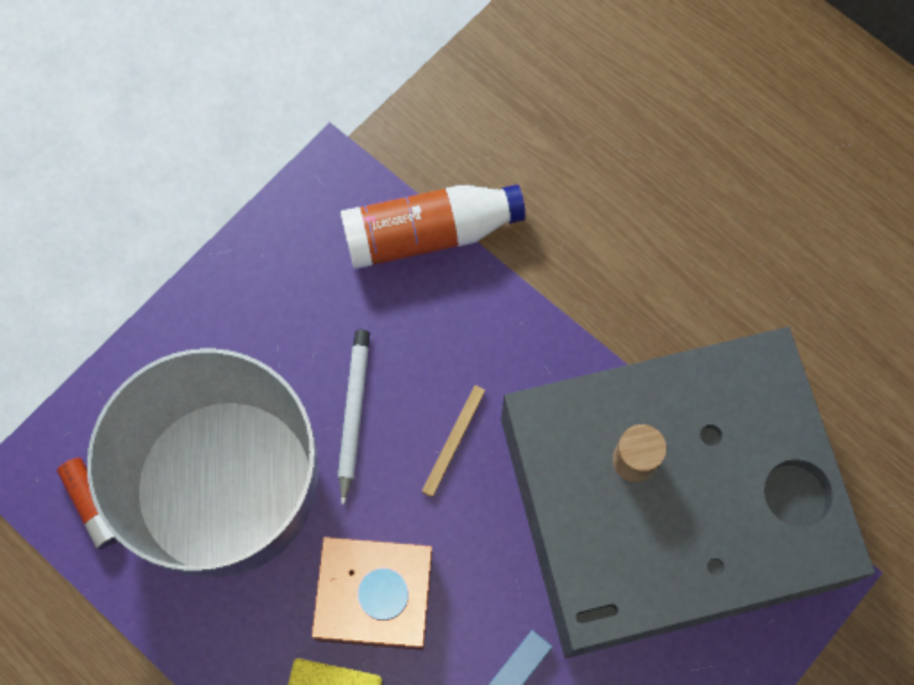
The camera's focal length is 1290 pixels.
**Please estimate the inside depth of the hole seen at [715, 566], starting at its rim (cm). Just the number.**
0.5

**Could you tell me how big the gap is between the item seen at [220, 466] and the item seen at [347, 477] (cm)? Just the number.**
1.7

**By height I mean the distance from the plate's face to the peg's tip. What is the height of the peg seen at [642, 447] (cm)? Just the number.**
4.0

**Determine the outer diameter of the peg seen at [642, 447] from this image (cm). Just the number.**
3.2

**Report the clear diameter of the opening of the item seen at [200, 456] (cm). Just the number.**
15.2

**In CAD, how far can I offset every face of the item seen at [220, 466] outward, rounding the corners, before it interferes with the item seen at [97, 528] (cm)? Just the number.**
1.3

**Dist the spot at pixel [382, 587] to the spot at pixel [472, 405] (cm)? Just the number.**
16.5

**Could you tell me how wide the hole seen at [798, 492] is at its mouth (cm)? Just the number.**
4.9

